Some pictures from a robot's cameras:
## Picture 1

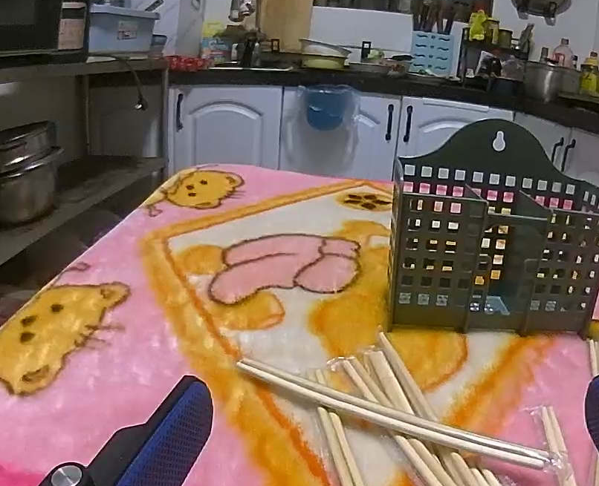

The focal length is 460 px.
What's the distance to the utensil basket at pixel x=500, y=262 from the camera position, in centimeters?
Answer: 33.7
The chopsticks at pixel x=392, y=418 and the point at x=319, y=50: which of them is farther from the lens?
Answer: point at x=319, y=50
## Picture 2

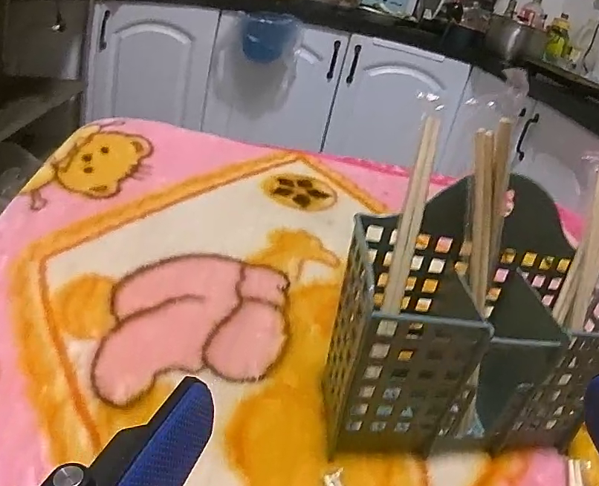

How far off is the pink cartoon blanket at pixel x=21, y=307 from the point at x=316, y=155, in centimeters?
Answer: 45.6
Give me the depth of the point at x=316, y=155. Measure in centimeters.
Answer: 65.1
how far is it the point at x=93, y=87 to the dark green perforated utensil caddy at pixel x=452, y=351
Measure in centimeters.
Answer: 151.2
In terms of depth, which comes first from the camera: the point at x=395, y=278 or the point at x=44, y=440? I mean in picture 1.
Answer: point at x=44, y=440
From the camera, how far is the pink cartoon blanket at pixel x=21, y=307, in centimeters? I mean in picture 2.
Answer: 30.2
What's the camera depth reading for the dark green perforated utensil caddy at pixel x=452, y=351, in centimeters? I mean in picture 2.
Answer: 20.9
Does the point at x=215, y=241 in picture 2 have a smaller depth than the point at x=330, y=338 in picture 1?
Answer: No.
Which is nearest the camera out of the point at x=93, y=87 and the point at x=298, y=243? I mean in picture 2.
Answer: point at x=298, y=243
